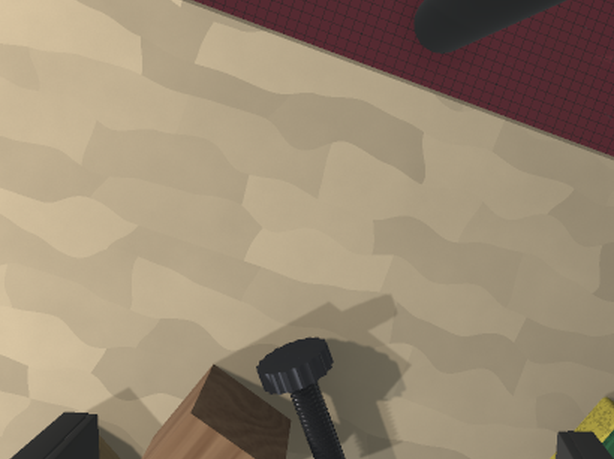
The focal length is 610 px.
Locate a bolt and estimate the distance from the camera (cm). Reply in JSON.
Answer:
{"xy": [294, 376], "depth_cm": 30.4}

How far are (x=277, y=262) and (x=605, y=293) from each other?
0.597ft

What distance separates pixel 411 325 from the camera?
335 mm

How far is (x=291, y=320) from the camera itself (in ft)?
1.107

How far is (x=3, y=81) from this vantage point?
318mm

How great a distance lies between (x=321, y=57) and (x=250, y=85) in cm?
3.9

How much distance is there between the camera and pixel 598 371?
33.6 cm

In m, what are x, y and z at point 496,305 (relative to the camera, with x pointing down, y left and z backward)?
(0.042, -0.105, -0.331)

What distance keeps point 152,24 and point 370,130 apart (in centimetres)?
12.2

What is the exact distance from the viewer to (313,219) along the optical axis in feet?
1.068

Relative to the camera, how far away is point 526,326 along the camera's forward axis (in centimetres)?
33.2

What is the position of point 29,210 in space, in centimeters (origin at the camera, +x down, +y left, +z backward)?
(-1.1, 14.3, -33.1)

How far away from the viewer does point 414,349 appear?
33.8cm

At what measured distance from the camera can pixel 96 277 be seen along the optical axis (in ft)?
1.106
